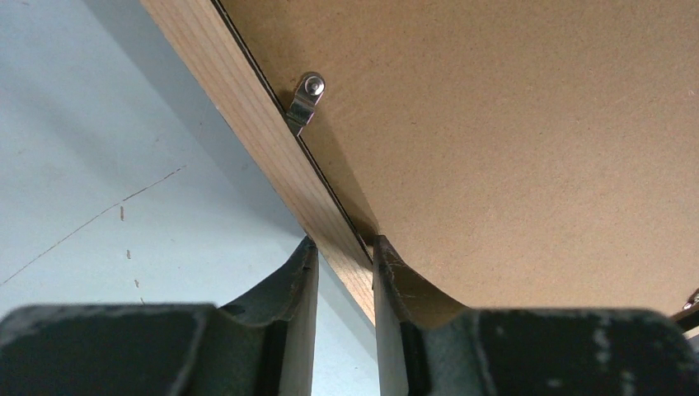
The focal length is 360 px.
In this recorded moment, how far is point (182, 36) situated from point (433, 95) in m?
0.081

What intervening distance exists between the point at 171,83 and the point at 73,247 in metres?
0.075

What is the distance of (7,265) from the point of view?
12.8 centimetres

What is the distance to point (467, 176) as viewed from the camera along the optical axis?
0.149 m

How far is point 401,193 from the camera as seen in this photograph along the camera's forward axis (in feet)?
0.477

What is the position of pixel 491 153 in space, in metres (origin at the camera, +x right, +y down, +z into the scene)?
(0.057, -0.018, 0.145)

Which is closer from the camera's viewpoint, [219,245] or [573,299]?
[219,245]

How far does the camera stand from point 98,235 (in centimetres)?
13.0

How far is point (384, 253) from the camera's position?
0.387 feet

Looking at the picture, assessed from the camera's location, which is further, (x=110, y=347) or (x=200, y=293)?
(x=200, y=293)

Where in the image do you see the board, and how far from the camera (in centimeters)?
(511, 124), 13.9 centimeters

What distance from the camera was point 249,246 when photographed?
14.9 centimetres

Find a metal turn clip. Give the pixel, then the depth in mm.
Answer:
[306,101], 115 mm

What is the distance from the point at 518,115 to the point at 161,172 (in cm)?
13.5

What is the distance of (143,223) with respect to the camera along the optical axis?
5.21 inches

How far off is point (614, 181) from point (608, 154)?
1.9cm

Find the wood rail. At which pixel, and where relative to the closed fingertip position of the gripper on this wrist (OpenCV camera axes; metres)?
[247, 107], offset (-0.029, -0.045, -0.047)

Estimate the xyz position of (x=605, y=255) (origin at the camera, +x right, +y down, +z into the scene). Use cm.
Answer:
(14.6, 3.3, 20.2)

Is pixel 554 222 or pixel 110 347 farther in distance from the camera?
pixel 554 222

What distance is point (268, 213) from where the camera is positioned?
0.143m
